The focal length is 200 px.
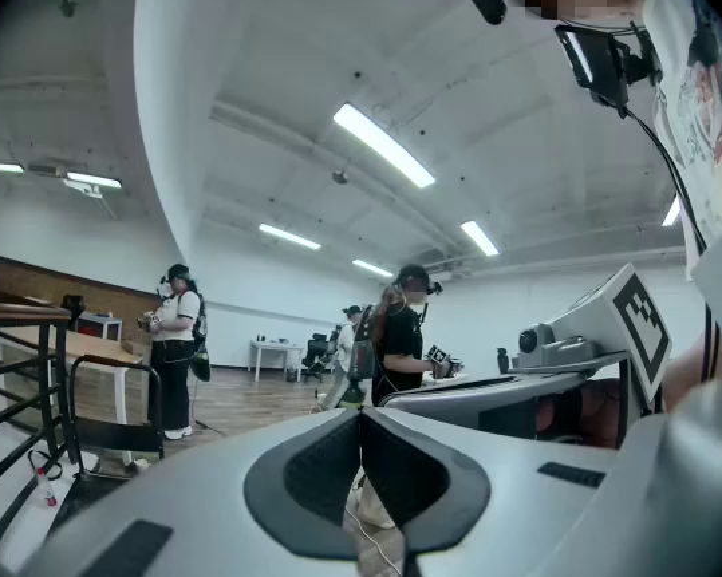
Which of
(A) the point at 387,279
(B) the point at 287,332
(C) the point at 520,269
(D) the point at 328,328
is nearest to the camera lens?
(C) the point at 520,269

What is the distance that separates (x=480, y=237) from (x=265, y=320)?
463.8cm

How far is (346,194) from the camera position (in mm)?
3343

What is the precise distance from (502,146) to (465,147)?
1.692 ft

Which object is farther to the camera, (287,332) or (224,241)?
(287,332)

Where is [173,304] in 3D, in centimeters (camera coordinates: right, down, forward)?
(-163.8, 10.7, 138.7)

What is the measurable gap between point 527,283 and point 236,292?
20.640 feet

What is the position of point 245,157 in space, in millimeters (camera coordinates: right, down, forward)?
(-1680, -1993, 2529)

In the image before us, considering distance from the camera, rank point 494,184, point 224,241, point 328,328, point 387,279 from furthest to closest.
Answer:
point 387,279
point 328,328
point 224,241
point 494,184

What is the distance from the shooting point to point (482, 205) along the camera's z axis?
3.22 metres

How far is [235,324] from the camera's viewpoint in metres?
4.05

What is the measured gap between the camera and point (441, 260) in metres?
4.73

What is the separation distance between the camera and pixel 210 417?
164.9 cm

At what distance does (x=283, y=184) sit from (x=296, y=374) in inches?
146.59

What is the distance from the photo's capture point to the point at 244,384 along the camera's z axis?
3.02 meters

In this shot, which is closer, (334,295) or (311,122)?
(311,122)

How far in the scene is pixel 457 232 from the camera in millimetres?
4075

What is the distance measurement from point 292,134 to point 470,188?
2701 mm

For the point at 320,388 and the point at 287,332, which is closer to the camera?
the point at 320,388

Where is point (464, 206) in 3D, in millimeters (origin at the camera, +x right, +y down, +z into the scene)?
(1835, -1482, 3347)

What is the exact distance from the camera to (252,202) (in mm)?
3335

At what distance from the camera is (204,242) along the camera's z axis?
12.311ft

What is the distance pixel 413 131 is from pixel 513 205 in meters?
2.23
